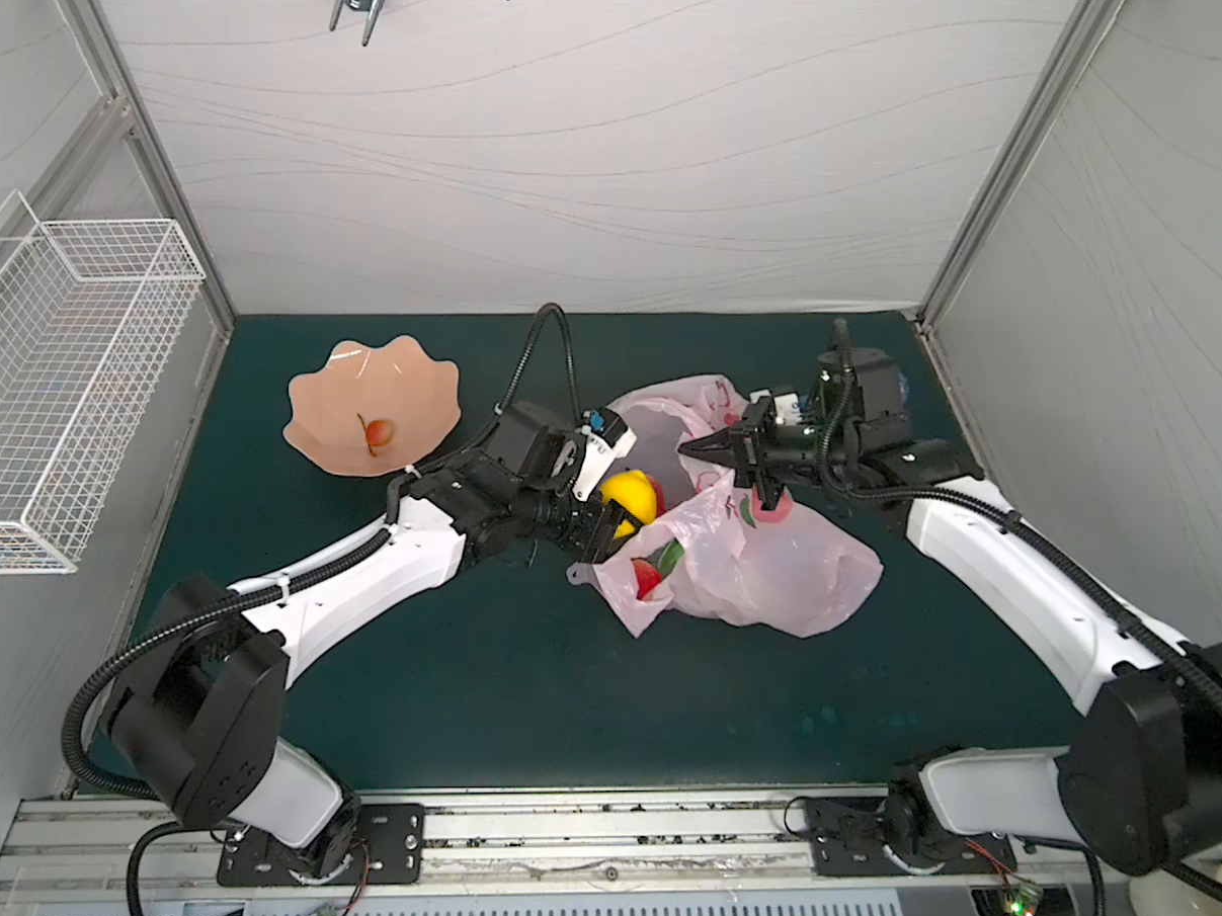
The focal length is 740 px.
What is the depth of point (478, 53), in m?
0.93
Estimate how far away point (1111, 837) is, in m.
0.45
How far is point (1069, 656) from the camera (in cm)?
46.9
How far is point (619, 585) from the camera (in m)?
0.80
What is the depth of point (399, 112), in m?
0.99
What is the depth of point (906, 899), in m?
0.72
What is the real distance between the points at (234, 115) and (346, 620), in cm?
77.2
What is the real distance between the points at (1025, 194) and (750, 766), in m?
0.86
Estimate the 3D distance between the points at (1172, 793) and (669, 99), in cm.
85.2
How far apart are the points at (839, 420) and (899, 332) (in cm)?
70.3
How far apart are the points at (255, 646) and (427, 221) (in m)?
0.80
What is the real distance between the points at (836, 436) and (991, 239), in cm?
69.7
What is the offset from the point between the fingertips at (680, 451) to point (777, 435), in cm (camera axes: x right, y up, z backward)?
8.1, 2.3, 7.6
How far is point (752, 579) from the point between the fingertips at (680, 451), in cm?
14.9
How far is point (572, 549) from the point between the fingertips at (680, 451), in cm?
16.0
